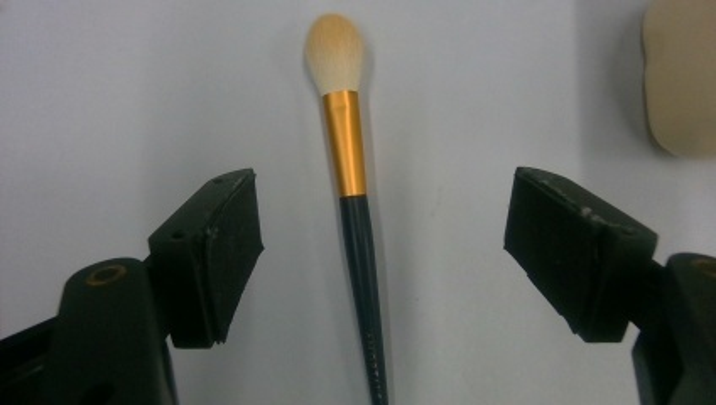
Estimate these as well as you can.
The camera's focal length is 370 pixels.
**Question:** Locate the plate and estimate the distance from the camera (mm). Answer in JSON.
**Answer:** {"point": null, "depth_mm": null}

**Question:** From this vantage point, how far off is the surface at (x=642, y=216) in mm? Answer in JSON.
**Answer:** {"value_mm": 170}

**Question:** Depth to the brush, please. Give it in mm. Answer in JSON.
**Answer:** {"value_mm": 157}

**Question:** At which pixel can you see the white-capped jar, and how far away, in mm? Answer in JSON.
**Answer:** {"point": null, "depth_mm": null}

